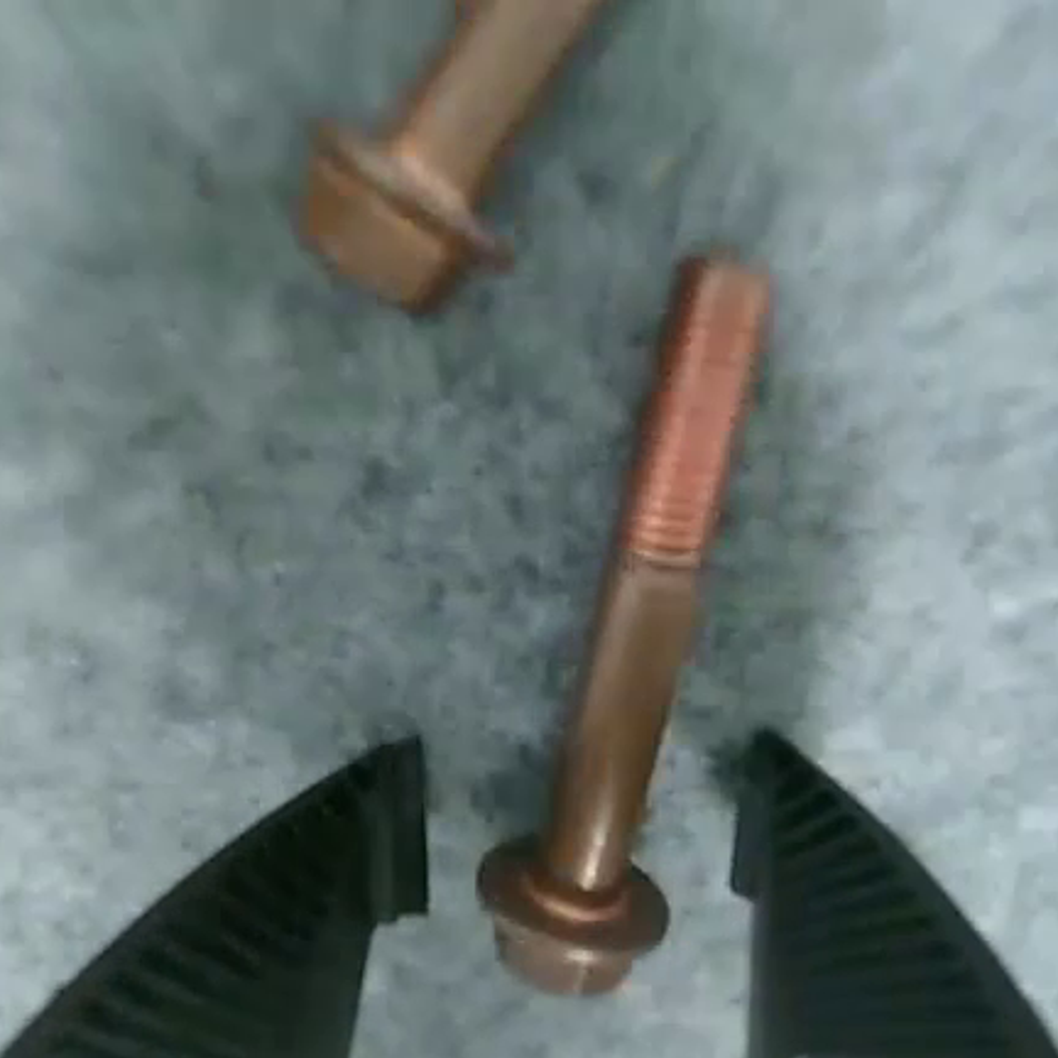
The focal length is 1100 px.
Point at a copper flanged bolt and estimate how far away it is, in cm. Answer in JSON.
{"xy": [574, 907], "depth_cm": 11.3}
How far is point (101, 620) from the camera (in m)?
0.115
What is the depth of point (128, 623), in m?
0.115
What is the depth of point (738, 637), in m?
0.117
